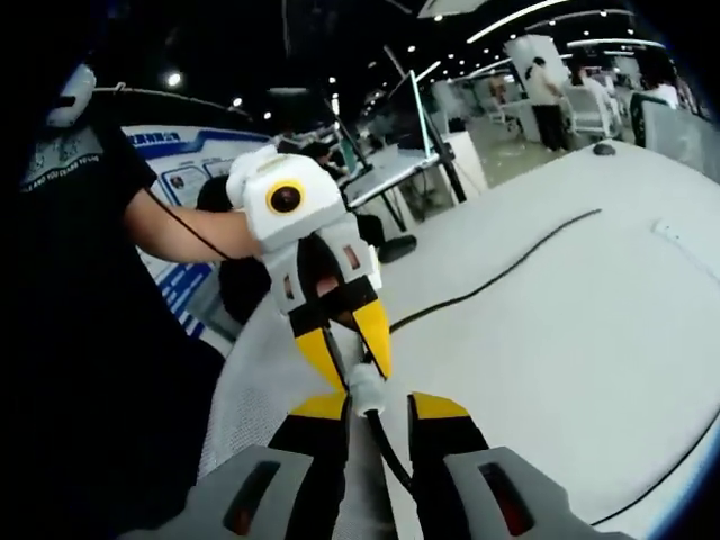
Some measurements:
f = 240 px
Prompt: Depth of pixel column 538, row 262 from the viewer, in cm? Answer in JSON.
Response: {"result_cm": 31.4}

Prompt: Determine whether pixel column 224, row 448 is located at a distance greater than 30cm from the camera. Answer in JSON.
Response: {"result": false}

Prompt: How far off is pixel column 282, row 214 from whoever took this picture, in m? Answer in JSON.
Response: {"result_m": 0.159}

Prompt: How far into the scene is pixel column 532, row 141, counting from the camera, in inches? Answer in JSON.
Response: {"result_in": 105.9}

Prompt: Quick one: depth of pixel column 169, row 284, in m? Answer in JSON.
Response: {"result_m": 1.094}

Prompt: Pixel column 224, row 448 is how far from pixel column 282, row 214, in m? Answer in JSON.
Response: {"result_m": 0.240}

